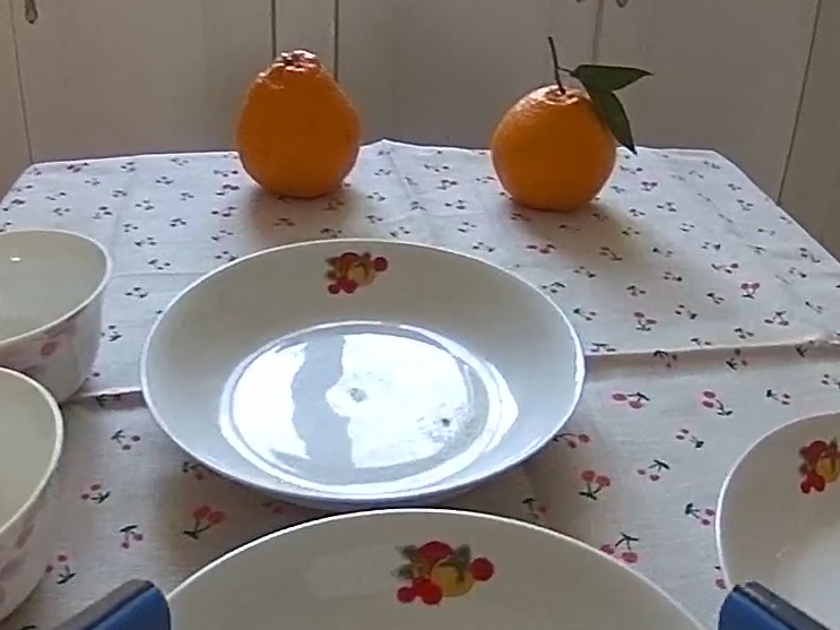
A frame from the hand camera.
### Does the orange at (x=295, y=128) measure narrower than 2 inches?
no

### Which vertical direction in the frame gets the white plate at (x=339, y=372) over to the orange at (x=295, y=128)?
up

